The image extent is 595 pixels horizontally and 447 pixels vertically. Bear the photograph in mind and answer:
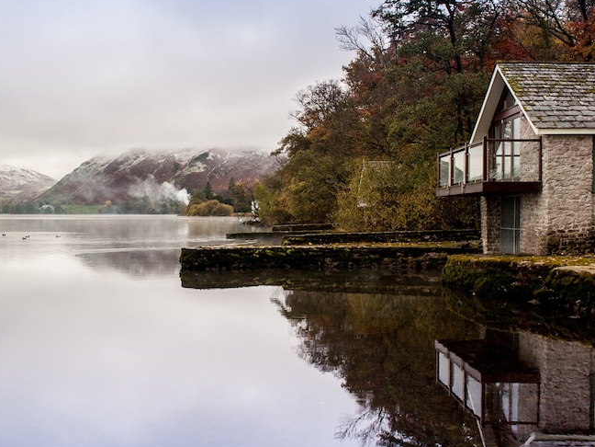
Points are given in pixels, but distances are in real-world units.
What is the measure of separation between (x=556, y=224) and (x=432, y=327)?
321 inches

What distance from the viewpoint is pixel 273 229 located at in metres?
54.2

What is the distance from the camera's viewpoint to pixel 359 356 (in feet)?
37.3

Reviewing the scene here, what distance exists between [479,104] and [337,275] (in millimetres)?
11622

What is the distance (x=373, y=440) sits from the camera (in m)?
7.33

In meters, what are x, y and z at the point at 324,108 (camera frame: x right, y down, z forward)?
(1.64, -7.13, 47.14)

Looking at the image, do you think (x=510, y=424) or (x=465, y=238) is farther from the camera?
(x=465, y=238)

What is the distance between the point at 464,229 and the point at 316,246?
727cm

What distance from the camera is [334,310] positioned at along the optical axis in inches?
649

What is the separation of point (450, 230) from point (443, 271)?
9991mm

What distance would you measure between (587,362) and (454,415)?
12.2ft

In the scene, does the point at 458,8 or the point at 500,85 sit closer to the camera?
the point at 500,85

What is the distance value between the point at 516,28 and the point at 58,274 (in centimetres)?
3197

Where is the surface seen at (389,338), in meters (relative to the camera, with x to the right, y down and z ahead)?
(1.53, 1.93, 12.81)

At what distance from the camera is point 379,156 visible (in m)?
38.4

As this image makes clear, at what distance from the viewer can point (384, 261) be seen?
2768 centimetres

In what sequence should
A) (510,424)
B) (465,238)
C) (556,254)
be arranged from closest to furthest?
(510,424)
(556,254)
(465,238)

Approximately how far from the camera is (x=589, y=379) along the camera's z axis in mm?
9859

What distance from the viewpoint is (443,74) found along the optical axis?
34918 millimetres

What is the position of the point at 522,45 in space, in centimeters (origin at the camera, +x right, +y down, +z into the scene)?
(1180, -938, 4097)

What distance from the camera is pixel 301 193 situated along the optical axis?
4914cm

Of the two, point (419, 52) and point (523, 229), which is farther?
point (419, 52)

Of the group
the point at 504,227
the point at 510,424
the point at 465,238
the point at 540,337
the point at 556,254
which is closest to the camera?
the point at 510,424
